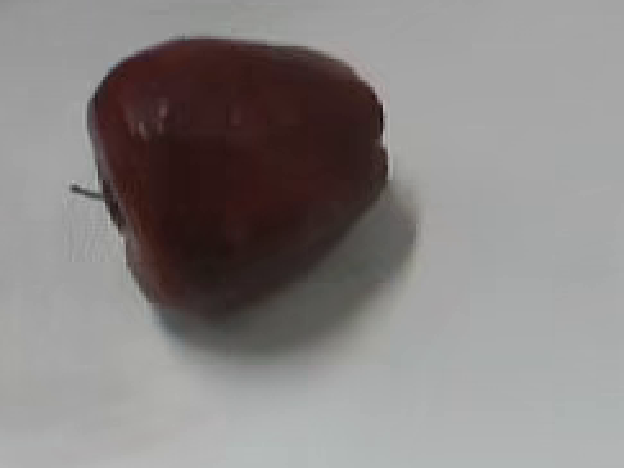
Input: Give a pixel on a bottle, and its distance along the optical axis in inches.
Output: No bottle in view, so I can't say.
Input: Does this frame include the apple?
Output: Yes
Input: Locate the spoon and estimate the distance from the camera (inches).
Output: I don't see any spoon in this image.
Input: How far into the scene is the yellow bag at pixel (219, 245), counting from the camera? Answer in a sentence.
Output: This image doesn't seem to have a yellow bag in it.
